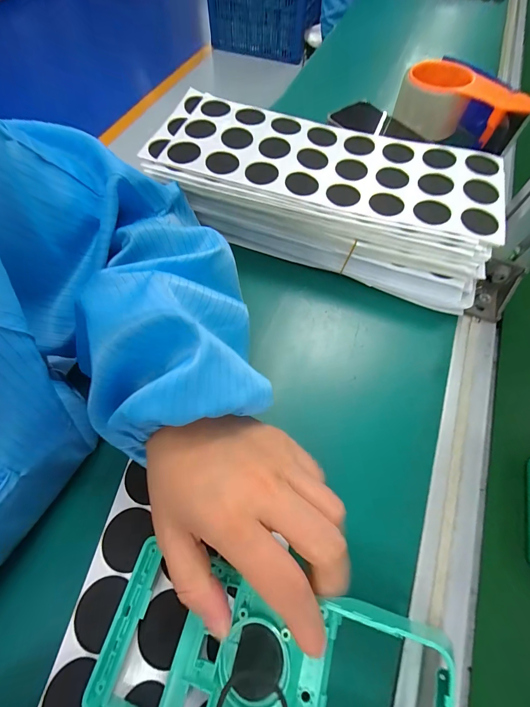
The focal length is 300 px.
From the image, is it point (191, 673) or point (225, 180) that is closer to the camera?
point (191, 673)

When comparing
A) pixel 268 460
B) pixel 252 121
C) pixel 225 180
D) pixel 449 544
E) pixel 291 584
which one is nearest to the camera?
pixel 291 584

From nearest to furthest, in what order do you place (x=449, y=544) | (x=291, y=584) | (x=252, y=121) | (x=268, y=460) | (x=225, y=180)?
(x=291, y=584)
(x=268, y=460)
(x=449, y=544)
(x=225, y=180)
(x=252, y=121)

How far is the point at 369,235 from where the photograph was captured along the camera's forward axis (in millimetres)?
259

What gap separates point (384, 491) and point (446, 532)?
0.151ft

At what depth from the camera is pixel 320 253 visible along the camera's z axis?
291 millimetres

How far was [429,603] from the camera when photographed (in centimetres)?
19.6

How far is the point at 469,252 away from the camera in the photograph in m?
0.244

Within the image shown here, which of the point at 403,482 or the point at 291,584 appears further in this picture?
the point at 403,482

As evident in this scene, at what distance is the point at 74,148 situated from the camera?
0.676 feet

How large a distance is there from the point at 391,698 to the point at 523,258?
34.0 centimetres

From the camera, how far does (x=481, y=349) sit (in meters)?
0.281

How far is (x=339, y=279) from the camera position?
0.301 m

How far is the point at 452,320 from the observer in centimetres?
28.7

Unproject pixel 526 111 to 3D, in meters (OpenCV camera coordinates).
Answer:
(0.303, -0.281, 0.351)

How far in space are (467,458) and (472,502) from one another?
0.101 feet

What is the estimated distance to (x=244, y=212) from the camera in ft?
0.927

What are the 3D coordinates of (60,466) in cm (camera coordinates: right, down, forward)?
(-12.9, 7.2, 19.1)

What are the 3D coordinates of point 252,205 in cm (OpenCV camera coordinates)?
(-1.1, -13.3, 27.2)

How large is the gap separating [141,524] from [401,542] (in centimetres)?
17.6

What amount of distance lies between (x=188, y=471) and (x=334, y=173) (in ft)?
0.916

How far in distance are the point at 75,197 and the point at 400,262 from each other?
25.3 cm

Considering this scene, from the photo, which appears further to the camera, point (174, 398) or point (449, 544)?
point (449, 544)
